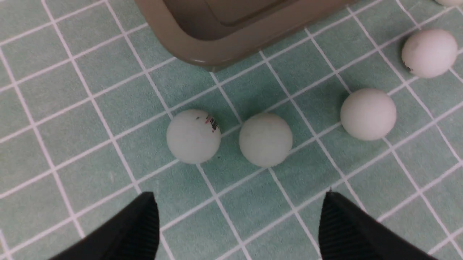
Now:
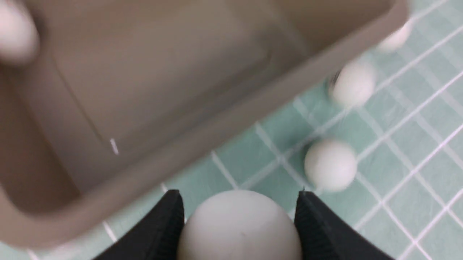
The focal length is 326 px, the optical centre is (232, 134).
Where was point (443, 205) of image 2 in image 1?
out of view
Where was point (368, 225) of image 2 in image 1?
[460, 114]
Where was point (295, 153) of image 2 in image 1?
[392, 44]
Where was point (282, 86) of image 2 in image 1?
out of view
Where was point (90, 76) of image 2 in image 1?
out of view
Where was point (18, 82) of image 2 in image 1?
out of view
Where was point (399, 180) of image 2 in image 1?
out of view
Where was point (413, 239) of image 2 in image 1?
out of view
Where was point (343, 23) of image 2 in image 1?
out of view
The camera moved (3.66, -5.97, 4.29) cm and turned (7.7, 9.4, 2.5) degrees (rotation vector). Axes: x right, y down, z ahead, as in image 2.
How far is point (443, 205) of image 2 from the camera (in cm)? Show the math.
In image 1: out of view, so can't triangulate
Depth by eye ≈ 29.0 cm
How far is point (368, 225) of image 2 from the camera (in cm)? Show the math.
In image 1: (460, 114)
Lens distortion: small
With the camera's turn undone = (460, 114) rotated by (-7.7, -9.4, -2.5) degrees = (388, 150)
Disparity in y = 150 − 225 = -75 px
Pixels from centre = 150 − 134 = 16 px
Depth = (focal length × move down − pixels from centre × move ahead) ÷ disparity = (326 × (-5.97) − 16 × 4.29) ÷ (-75) = (-1946.22 − 68.64) ÷ (-75) = -2014.86 ÷ (-75) = 26.9 cm
